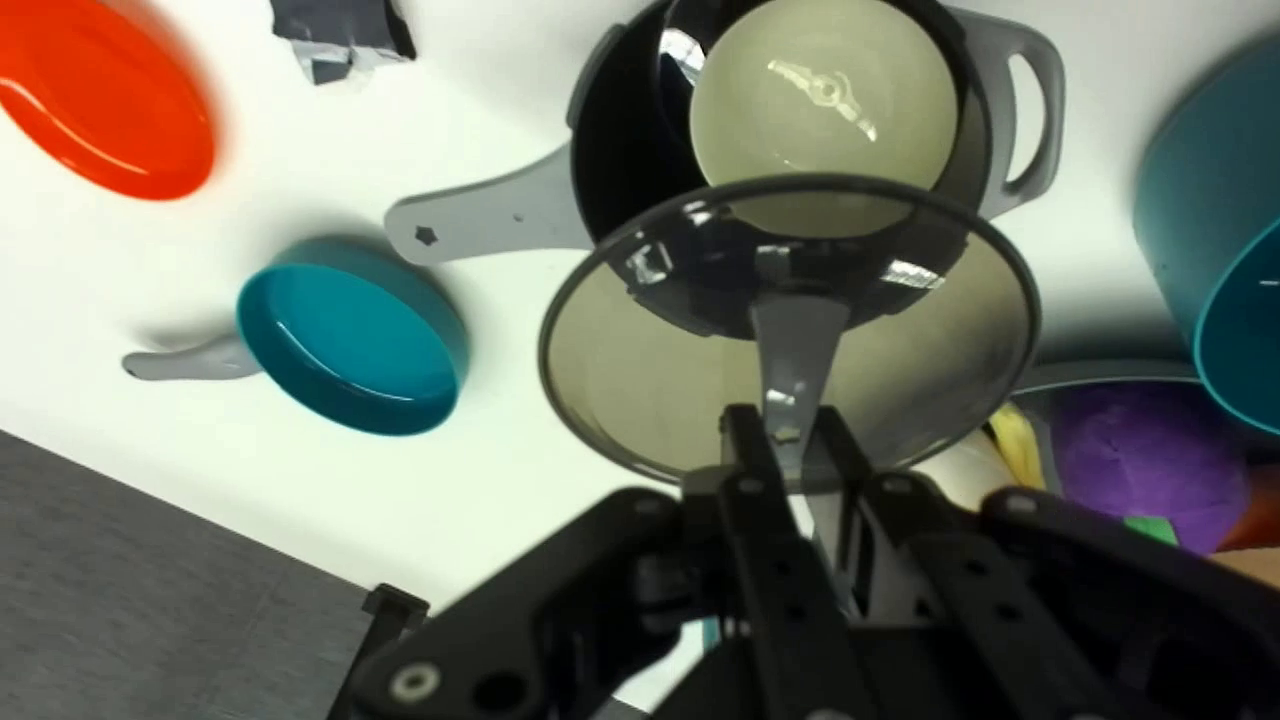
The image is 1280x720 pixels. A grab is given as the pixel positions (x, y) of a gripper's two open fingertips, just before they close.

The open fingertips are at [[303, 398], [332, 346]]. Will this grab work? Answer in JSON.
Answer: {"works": true}

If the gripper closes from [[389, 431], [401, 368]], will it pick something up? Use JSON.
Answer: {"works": true}

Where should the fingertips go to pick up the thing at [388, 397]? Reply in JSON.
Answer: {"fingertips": [[405, 362], [500, 408]]}

